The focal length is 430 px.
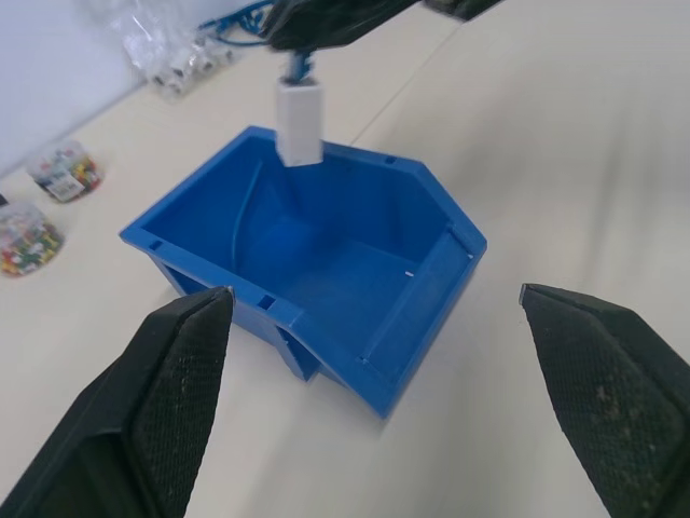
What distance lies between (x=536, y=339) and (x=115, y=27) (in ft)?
2.17

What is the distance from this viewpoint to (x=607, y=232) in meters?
0.27

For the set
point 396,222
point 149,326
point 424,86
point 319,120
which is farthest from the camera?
point 424,86

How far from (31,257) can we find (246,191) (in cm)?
23.3

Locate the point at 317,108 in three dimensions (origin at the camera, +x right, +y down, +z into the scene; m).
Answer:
(-0.013, -0.069, 0.193)

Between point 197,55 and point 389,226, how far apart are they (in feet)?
1.52

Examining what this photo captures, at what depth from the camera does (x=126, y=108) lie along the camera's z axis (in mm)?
577

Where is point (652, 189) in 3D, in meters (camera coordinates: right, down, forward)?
(0.212, -0.049, 0.289)

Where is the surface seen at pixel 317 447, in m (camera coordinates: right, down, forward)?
(-0.014, 0.097, 0.221)

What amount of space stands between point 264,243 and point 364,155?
116 mm

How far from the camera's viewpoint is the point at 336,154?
0.25 metres

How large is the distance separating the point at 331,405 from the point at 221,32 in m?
0.63

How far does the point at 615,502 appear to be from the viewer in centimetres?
6.8

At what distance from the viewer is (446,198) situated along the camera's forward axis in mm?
230

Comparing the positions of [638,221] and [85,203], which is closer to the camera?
[638,221]

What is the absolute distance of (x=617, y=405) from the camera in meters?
0.07

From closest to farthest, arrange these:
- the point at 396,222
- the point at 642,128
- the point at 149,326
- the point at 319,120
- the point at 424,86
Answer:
the point at 149,326
the point at 319,120
the point at 396,222
the point at 642,128
the point at 424,86

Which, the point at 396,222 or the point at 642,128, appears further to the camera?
the point at 642,128

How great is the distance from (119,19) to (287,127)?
0.52 metres

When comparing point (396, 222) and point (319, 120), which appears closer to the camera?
point (319, 120)

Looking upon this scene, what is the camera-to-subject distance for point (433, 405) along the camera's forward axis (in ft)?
0.73

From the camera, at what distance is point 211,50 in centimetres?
58.9

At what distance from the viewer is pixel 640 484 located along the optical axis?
0.06 metres
